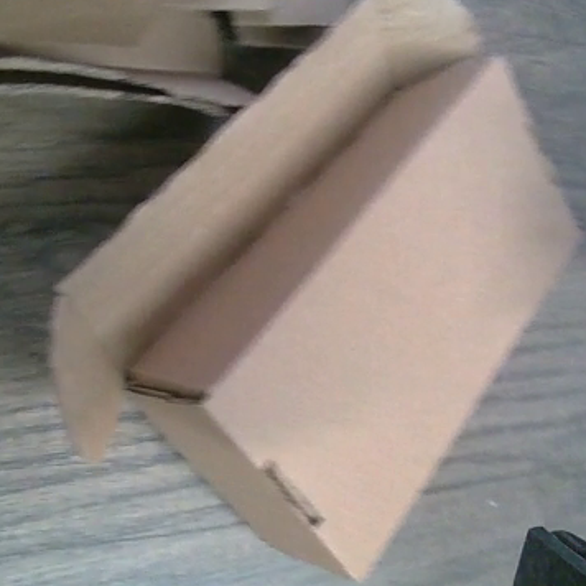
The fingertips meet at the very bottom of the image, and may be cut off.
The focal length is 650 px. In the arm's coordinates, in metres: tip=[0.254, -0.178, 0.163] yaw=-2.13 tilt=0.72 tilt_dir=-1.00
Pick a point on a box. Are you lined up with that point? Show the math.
Box: pixel (369, 232)
Spot straight below the gripper: (76, 511)
Offset right in the image ≈ 0.081 m
Offset up in the image ≈ 0.090 m
Image right, in the arm's axes = (cos(yaw), sin(yaw)) = (cos(-2.13), sin(-2.13)) = (-0.531, -0.848)
Image up, in the arm's axes = (-sin(yaw), cos(yaw)) = (0.848, -0.531)
Move = offset right * image right + offset up * image up = 0.081 * (-0.531, -0.848) + 0.090 * (0.848, -0.531) = (0.033, -0.116) m
Goal = tip + move = (0.254, -0.178) + (0.033, -0.116) = (0.287, -0.294) m
Length of the move = sqrt(0.033^2 + (-0.116)^2) = 0.121 m
Lined up (within 0.02 m)? 0.121 >= 0.02, so no
